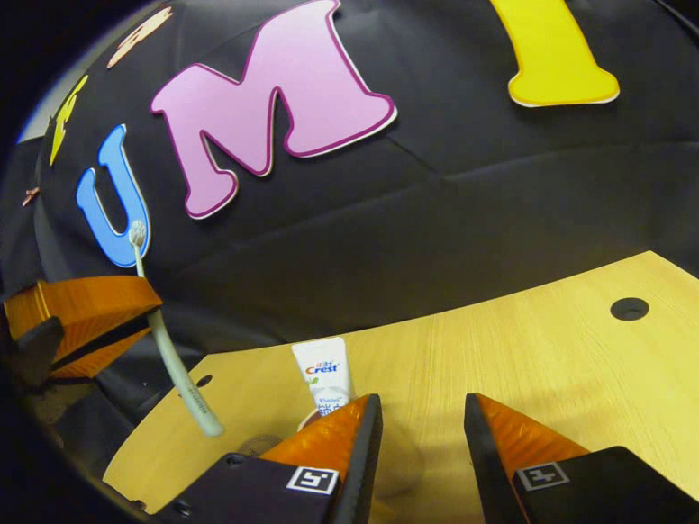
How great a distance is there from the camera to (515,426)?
0.280 feet

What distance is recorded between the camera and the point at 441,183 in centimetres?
36.5

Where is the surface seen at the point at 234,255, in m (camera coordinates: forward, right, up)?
(0.526, -0.222, 0.015)

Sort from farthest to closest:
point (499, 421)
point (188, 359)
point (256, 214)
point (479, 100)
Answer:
point (188, 359), point (256, 214), point (479, 100), point (499, 421)

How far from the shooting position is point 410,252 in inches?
17.26

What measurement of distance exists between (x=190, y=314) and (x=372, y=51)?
2.550 ft

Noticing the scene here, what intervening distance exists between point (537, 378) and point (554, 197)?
0.282 meters

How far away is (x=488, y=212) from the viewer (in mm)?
369

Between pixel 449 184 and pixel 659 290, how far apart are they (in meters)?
0.352

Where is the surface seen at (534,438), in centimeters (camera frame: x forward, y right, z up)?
(7.3, 6.5, -7.7)

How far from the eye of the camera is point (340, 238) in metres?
0.452

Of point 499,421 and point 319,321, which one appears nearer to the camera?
point 499,421

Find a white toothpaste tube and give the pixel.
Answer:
(322, 366)

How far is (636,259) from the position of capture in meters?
0.305

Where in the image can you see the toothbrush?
[170,356]

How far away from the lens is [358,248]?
17.93 inches

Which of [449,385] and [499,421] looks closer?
[499,421]

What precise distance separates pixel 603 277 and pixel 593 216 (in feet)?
0.375

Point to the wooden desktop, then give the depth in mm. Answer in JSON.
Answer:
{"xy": [605, 388], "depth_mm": 167}

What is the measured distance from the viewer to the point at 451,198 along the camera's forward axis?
14.65 inches
